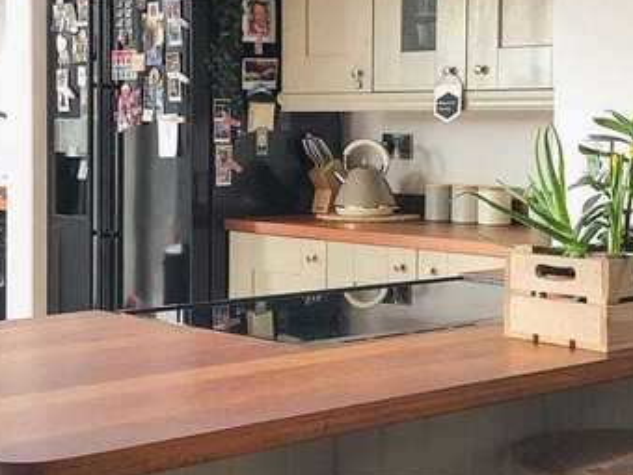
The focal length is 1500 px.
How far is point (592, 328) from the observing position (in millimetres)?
2560

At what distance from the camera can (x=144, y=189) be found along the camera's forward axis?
18.8 feet

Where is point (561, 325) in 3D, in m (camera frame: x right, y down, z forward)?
(0.43, 0.15, 2.63)

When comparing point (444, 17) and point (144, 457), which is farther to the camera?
point (444, 17)

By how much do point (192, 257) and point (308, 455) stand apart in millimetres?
3142

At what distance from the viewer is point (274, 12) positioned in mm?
5685

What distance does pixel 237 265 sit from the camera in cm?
562

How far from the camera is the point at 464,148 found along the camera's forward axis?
5.49 m

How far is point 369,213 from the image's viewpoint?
17.9 feet

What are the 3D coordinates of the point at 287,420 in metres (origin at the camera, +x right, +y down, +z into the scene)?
(-0.04, 0.24, 2.00)

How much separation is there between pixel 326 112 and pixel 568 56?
1.75m

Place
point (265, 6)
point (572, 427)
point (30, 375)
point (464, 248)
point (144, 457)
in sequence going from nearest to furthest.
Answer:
1. point (144, 457)
2. point (30, 375)
3. point (572, 427)
4. point (464, 248)
5. point (265, 6)

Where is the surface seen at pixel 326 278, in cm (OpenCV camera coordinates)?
(4, 14, 525)

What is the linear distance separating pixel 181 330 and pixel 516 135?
107 inches

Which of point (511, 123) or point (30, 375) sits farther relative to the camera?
point (511, 123)

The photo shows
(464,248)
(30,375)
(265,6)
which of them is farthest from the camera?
(265,6)

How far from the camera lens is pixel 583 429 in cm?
293

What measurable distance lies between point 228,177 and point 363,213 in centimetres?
55

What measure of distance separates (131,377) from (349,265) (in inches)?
113

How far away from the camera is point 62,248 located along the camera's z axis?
613 cm

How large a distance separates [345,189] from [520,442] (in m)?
2.83

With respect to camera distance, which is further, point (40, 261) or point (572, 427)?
point (40, 261)

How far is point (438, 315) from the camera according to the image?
3066mm
